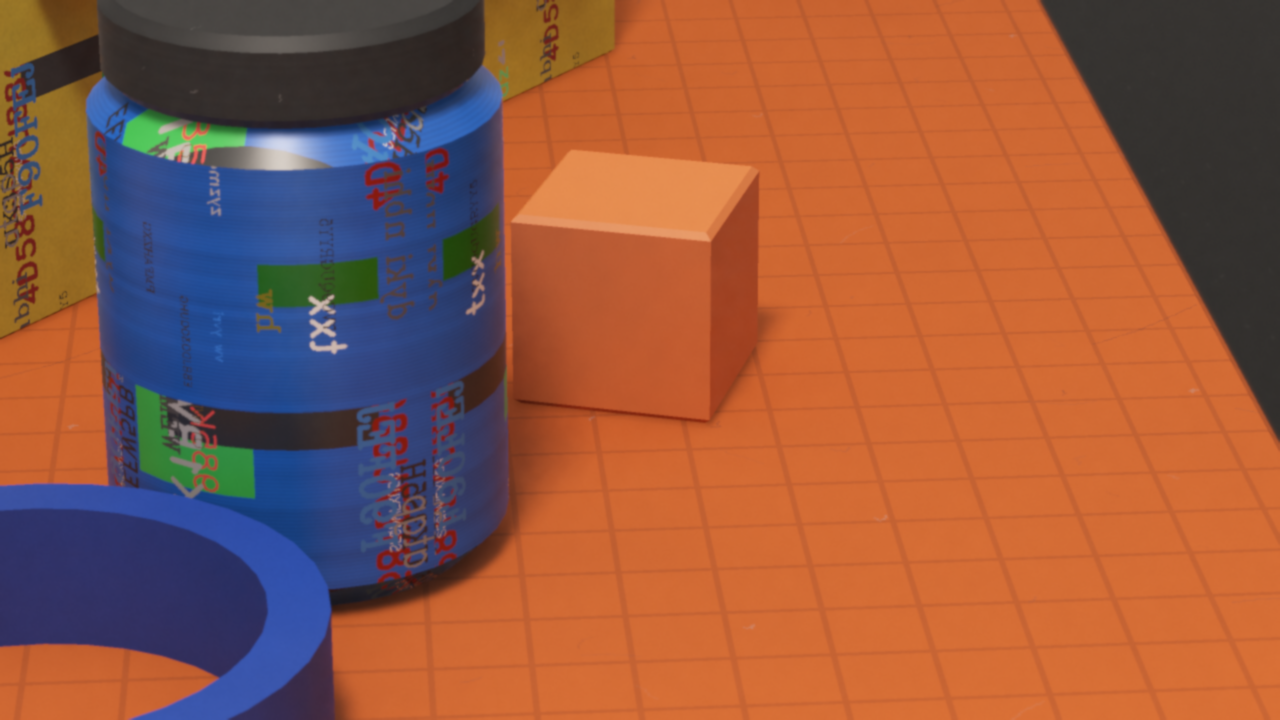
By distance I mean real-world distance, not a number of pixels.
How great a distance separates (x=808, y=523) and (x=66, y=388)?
5.74 inches

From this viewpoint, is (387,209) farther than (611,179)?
No

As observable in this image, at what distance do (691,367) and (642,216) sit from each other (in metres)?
0.028

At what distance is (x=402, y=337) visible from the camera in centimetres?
62.7

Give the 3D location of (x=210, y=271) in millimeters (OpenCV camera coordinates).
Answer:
(-67, -14, 619)

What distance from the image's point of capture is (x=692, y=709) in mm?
614

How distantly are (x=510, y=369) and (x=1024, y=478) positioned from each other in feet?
0.338

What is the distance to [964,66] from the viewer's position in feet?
2.932

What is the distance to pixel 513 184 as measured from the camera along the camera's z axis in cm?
82.5

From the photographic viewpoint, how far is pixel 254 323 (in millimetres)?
620

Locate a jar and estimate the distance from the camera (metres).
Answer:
(306, 272), 0.617 metres

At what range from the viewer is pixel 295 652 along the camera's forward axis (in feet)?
1.902

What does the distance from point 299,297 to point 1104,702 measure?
0.140m

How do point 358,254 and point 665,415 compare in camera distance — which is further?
point 665,415

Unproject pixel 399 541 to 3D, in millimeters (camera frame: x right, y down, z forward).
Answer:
(-39, 29, 640)

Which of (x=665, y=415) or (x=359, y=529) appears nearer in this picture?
(x=359, y=529)

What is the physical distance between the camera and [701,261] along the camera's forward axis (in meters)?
0.700

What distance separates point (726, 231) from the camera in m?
0.710
